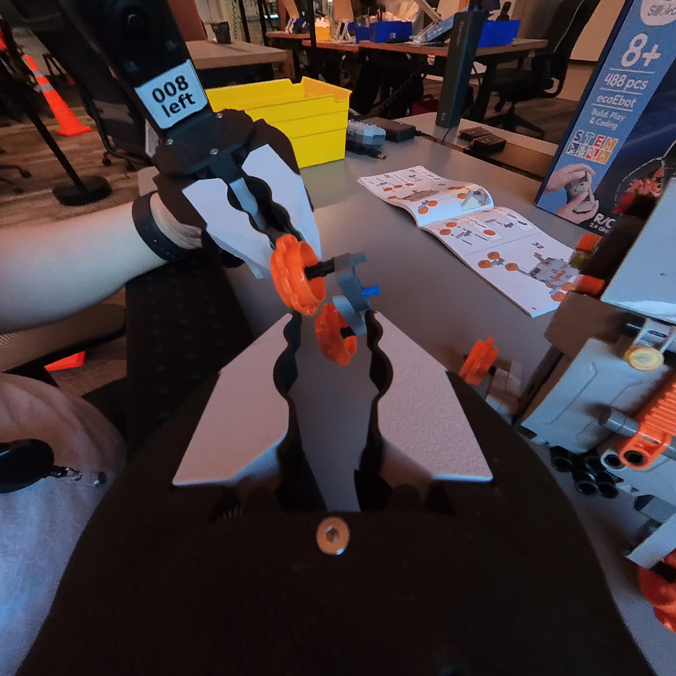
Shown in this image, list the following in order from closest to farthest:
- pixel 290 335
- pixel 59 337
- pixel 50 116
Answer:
pixel 290 335, pixel 59 337, pixel 50 116

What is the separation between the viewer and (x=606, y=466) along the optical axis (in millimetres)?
107

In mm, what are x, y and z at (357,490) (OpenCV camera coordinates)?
(12, 92, 172)

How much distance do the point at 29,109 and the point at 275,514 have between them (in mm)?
3058

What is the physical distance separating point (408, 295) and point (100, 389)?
410mm

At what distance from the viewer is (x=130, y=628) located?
0.040 meters

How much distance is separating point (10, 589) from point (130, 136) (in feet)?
7.237

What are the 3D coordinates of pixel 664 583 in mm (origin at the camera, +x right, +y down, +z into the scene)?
(144, 108, 125)

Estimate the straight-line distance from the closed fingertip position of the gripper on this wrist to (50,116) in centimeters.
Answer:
649.9

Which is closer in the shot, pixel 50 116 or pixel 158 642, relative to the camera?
pixel 158 642

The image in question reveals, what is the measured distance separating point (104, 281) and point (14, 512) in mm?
208

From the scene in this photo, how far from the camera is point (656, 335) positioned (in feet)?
0.293

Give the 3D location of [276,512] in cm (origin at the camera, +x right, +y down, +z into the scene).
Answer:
(-1.2, 3.5, 5.7)

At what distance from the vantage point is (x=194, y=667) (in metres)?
0.037

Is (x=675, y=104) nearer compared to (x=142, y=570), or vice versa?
(x=142, y=570)

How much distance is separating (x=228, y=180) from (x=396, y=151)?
499 mm

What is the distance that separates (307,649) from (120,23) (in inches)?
9.91

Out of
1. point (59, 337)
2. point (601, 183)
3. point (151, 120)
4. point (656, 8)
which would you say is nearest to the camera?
point (151, 120)

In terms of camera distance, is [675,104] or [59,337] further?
[59,337]

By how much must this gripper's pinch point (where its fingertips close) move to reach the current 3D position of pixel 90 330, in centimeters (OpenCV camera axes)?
(-34.5, 0.3, 24.4)

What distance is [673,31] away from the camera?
0.795 feet

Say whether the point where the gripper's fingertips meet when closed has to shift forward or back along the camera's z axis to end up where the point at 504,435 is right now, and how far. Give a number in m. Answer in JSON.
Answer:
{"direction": "back", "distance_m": 0.080}

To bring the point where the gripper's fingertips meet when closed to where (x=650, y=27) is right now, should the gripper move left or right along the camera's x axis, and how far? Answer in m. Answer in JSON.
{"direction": "right", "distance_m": 0.279}

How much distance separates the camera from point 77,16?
0.445 feet

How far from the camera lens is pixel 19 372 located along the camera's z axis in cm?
36.5

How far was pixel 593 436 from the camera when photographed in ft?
0.368

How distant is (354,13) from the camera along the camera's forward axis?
2.583m
